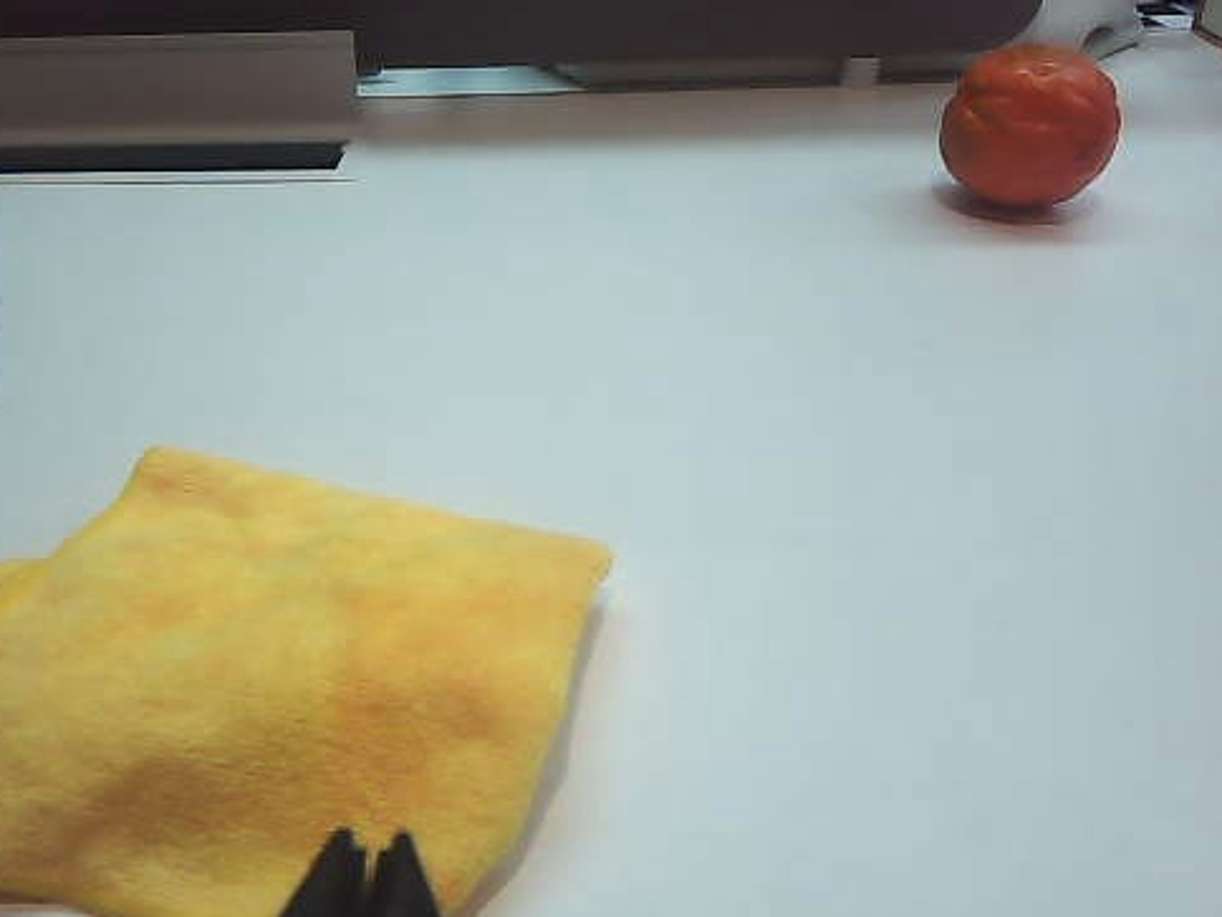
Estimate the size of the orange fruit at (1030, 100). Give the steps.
Actual size ≈ 7.3 cm
Endpoints: (1030, 44), (1030, 205)
Size in pixels = 205 − 44 = 161 px
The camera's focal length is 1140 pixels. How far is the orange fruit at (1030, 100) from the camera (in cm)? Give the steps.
Distance from the camera = focal length × actual size / size in pixels = 1140 × 7.3 / 161 = 51.7 cm
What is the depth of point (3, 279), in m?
0.544
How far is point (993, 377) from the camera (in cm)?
42.8
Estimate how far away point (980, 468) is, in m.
0.381
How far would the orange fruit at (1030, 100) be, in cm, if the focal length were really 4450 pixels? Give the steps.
Distance from the camera = focal length × actual size / size in pixels = 4450 × 7.3 / 161 = 201.8 cm
